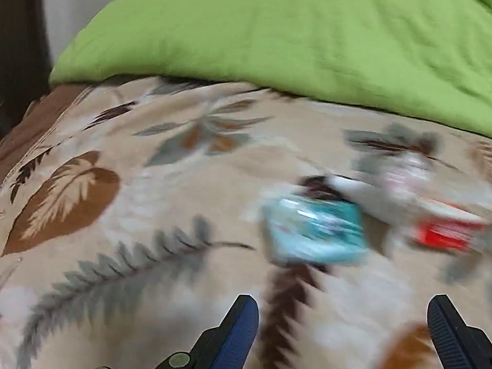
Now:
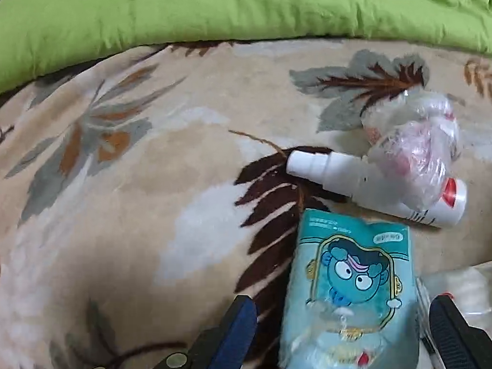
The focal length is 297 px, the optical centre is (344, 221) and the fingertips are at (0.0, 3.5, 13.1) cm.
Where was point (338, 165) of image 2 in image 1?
[356, 186]
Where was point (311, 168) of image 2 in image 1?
[341, 185]
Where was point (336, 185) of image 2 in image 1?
[352, 197]
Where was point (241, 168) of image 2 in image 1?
[301, 177]
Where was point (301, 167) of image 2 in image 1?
[335, 183]
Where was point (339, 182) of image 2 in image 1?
[355, 195]
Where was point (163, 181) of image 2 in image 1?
[255, 170]
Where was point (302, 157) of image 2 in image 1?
[337, 178]
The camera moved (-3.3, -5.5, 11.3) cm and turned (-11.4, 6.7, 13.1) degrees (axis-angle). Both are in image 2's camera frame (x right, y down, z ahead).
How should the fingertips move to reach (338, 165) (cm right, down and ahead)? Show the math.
In image 1: (356, 186)
Lens distortion: small
Without the rotation = (356, 186) rotated by (11.4, -6.7, -13.1) degrees = (306, 126)
Parallax in y = 126 - 165 = -39 px
Pixels from centre = 126 - 221 = -95 px
Depth = (focal length * move down - pixels from centre * move ahead) / parallax = (297 * (-5.5) - (-95) * 11.3) / (-39) = (-1633.5 - (-1073.5)) / (-39) = -560 / (-39) = 14.4 cm
Right of the camera = (x - centre x) * depth / focal length = (338 - 344) * 14.4 / 297 = -0.3 cm
Down from the camera = (y - centre y) * depth / focal length = (165 - 221) * 14.4 / 297 = -2.7 cm
From the fingertips = (right, down, depth) - fingertips = (-0.3, -2.7, 14.4) - (0.0, 3.5, 13.1) = (-0.3, -6.2, 1.3) cm
Between the fingers? no
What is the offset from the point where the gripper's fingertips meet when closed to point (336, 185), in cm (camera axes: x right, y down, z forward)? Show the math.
In image 1: (352, 197)
Lens distortion: small
Without the rotation = (352, 197) rotated by (11.4, -6.7, -13.1) degrees = (304, 139)
Parallax in y = 139 - 185 = -46 px
Pixels from centre = 139 - 221 = -82 px
Depth = (focal length * move down - pixels from centre * move ahead) / parallax = (297 * (-5.5) - (-82) * 11.3) / (-46) = (-1633.5 - (-926.6)) / (-46) = -706.9 / (-46) = 15.4 cm
Right of the camera = (x - centre x) * depth / focal length = (336 - 344) * 15.4 / 297 = -0.4 cm
Down from the camera = (y - centre y) * depth / focal length = (185 - 221) * 15.4 / 297 = -1.9 cm
From the fingertips = (right, down, depth) - fingertips = (-0.4, -1.9, 15.4) - (0.0, 3.5, 13.1) = (-0.4, -5.4, 2.3) cm
Between the fingers? no
